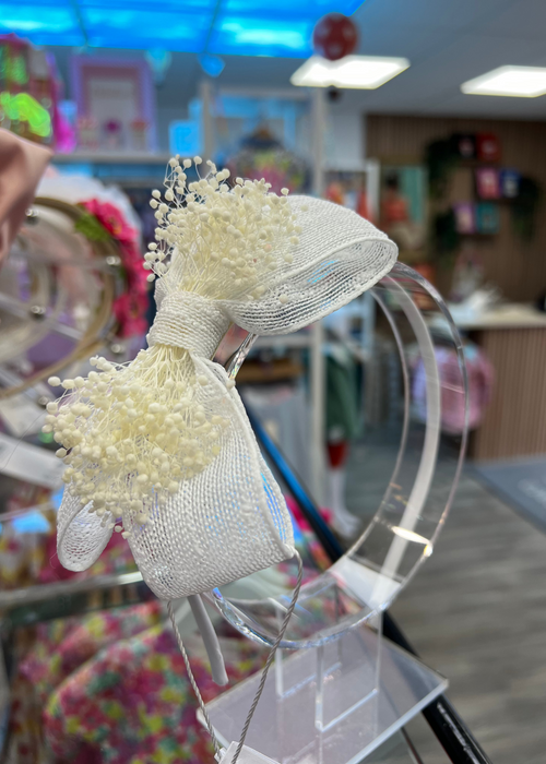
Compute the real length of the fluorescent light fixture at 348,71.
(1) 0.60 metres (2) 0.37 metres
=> 1
